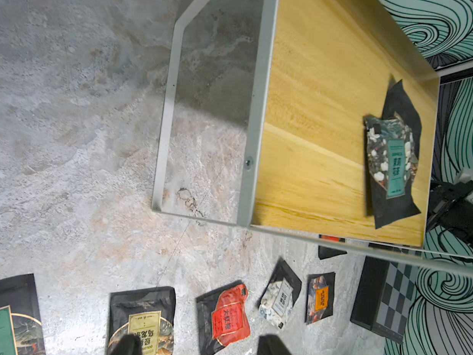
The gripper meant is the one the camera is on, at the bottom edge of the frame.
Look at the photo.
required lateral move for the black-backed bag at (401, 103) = Right.
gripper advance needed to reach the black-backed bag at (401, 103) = 8 in.
